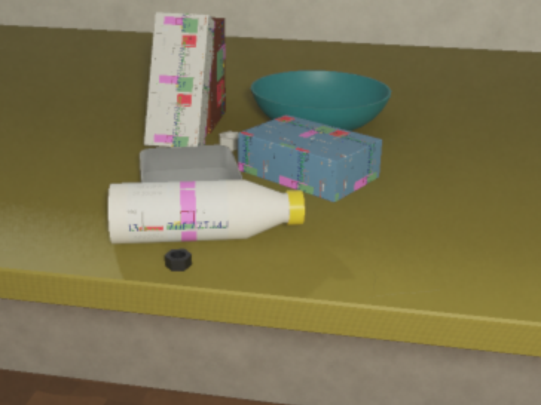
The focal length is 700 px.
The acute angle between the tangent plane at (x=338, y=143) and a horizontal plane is 0°.
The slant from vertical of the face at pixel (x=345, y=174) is 0°.
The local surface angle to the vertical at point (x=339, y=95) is 43°.
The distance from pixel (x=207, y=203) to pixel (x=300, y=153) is 14.8 cm.
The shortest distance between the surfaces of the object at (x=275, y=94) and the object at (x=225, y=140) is 4.4 cm.
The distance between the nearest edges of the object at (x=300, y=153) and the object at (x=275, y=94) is 1.3 cm.
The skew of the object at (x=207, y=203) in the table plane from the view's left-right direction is 7°.
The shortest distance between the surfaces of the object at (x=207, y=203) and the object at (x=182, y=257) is 1.6 cm.
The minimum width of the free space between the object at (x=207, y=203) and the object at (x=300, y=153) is 6.3 cm.
